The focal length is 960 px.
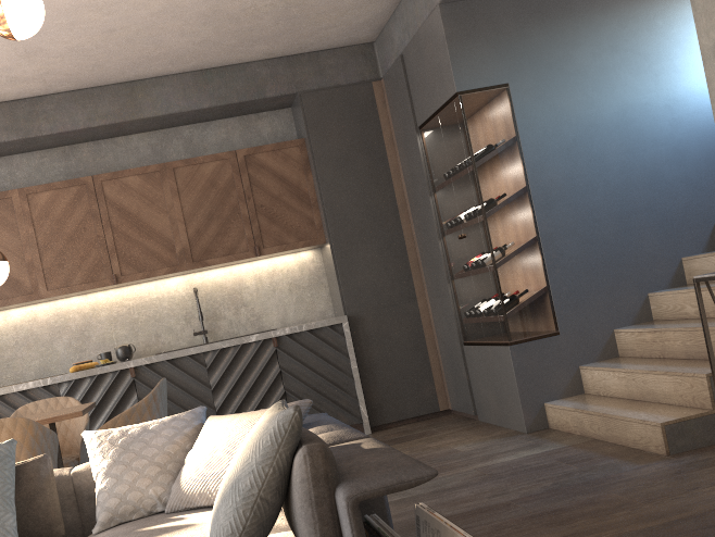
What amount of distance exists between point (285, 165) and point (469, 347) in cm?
215

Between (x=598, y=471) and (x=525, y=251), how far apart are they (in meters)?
1.89

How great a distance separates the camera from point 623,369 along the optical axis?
5.51 metres

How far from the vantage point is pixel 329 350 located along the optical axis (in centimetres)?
749

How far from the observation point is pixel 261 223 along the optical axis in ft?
25.2

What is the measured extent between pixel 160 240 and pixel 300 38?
6.20 ft

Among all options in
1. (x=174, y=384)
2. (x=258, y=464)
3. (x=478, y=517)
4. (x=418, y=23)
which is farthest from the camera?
(x=174, y=384)

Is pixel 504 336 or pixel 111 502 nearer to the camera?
pixel 111 502

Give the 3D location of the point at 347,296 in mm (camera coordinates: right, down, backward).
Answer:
(-82, 222, -7605)

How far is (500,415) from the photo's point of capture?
6.48 metres

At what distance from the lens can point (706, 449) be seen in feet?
14.9

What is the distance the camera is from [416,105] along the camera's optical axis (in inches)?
276

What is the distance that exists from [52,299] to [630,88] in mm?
4605

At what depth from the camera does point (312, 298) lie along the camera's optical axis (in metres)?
8.07

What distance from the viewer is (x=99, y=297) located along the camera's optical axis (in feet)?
25.5

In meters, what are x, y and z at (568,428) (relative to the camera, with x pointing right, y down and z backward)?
(1.27, 0.96, -5.73)

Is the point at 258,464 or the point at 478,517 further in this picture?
the point at 478,517

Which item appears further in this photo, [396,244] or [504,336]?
[396,244]

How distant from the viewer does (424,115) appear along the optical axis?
271 inches

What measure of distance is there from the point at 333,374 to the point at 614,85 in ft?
9.77

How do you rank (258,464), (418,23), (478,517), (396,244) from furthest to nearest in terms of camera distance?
(396,244) > (418,23) > (478,517) > (258,464)

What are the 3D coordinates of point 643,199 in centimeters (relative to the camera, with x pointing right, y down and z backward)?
(186, -44, -628)

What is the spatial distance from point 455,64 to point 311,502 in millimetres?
4223
